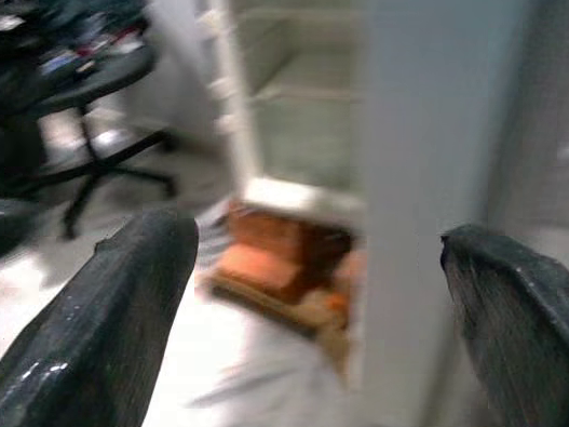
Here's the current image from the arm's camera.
How much further from the lens than pixel 141,261 is pixel 73,30? (in mm) Answer in JSON.
=> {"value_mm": 1057}
From where this photo was taken, how far away is the black chair located at 76,89? (in mm) Answer in JSON.
=> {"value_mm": 1083}
Could you estimate how far pixel 434,184 is from the camera? (in mm) Answer in JSON.
=> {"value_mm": 302}
whats closer to the camera pixel 211,26 or pixel 424,137
Answer in JSON.
=> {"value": "pixel 424,137"}
Distance of pixel 432,176 from camera < 500 millimetres? Answer in JSON.
=> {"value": true}
What's the straight distance from the black chair located at 76,89 over to pixel 434,184? (in mm) Answer in JSON.
=> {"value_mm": 1043}
Could you estimate how far pixel 118,36 is from the camera? (in mm) Answer in JSON.
=> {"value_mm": 1179}
